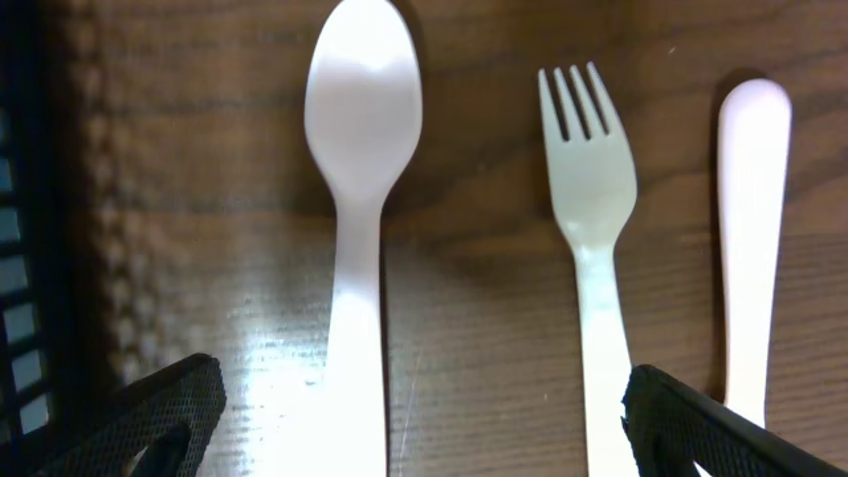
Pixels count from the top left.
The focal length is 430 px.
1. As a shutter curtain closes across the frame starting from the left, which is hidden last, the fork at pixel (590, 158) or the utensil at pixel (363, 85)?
The fork.
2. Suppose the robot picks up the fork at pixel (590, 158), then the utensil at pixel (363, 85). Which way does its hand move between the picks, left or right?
Left.
